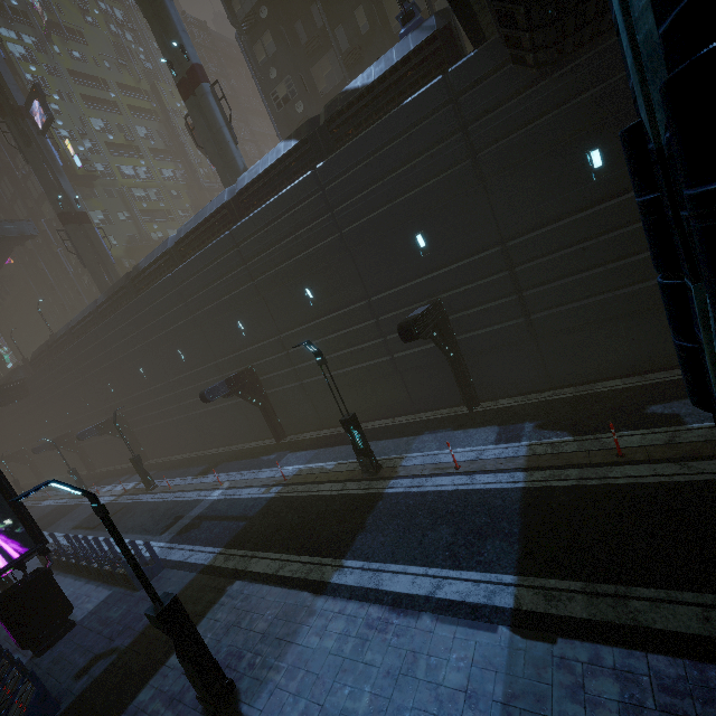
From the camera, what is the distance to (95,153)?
1770 inches

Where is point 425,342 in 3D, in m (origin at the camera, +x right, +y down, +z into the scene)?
(2.96, -0.66, 15.66)

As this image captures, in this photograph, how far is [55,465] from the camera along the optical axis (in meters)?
45.6

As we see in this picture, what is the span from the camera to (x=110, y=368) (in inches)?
1162

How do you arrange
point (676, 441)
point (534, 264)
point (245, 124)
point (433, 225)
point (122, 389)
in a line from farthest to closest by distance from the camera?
point (245, 124)
point (122, 389)
point (433, 225)
point (534, 264)
point (676, 441)

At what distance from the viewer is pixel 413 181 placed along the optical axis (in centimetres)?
1353

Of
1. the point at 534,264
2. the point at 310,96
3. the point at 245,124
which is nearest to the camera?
the point at 534,264

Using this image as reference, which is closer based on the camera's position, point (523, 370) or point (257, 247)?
point (523, 370)

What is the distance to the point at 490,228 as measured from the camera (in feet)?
42.9

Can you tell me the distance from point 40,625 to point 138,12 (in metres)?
79.6

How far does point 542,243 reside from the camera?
12320 mm

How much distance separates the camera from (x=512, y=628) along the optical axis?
20.9 ft

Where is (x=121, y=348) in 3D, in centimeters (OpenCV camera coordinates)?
(-1823, -73, 2758)

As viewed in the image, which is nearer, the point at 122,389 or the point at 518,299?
the point at 518,299

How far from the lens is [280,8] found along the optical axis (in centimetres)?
2425

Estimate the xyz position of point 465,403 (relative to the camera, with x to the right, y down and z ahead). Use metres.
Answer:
(4.53, 1.90, 15.01)

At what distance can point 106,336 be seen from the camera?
27.9 metres

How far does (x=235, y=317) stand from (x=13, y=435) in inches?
1999

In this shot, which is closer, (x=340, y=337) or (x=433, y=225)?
(x=433, y=225)

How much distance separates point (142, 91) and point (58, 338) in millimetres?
42355

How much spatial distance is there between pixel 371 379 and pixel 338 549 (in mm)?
8942

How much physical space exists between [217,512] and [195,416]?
39.4ft

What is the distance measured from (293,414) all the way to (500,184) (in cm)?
1580
